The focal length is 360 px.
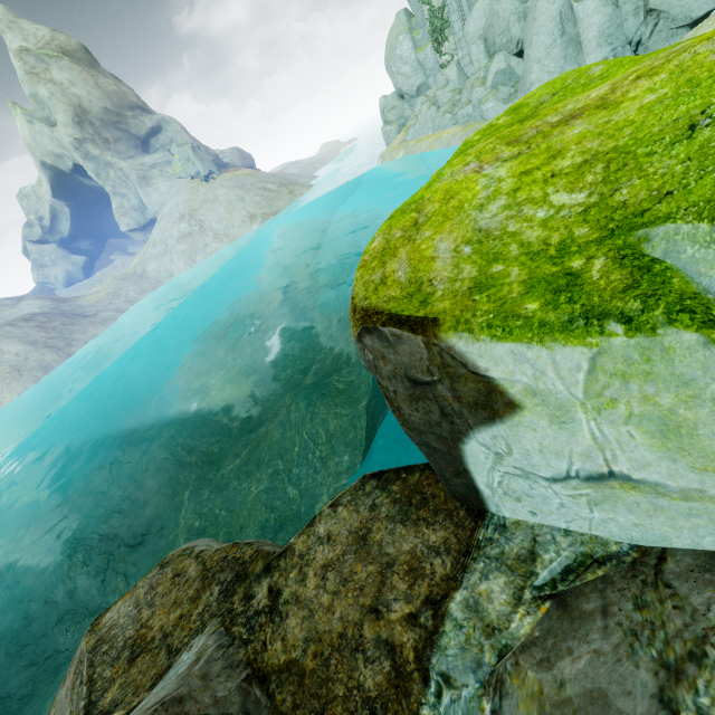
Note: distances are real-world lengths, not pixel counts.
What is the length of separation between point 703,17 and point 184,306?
1349 inches

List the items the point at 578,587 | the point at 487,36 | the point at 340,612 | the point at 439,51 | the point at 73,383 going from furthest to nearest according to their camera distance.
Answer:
1. the point at 439,51
2. the point at 73,383
3. the point at 487,36
4. the point at 340,612
5. the point at 578,587

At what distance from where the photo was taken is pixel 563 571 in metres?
1.61

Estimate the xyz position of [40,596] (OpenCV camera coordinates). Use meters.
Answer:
(-15.30, 11.52, 17.27)

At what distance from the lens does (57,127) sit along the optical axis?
4338 centimetres

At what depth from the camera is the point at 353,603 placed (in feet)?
6.93

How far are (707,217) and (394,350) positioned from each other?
1.23 meters

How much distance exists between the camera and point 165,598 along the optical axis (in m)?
3.54

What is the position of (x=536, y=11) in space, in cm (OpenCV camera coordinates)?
(741, -1430, 1478)

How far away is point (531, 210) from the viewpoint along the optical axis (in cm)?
168

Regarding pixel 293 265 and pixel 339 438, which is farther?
pixel 293 265

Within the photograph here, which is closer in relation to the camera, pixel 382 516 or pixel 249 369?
pixel 382 516

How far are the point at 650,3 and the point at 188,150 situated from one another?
145 ft

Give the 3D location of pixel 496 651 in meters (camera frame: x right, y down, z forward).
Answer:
(0.58, 1.23, 1.50)

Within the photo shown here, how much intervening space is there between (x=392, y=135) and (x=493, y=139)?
132ft

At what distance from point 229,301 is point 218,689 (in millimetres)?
31159

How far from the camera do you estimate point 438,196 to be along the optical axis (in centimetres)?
210

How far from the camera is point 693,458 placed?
47.1 inches

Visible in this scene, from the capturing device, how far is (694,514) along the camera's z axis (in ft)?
4.17

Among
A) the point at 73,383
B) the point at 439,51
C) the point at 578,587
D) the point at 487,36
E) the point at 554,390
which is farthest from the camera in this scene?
the point at 439,51

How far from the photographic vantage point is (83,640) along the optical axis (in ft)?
12.2

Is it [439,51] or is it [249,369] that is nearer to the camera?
[249,369]

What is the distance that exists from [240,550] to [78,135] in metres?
58.4
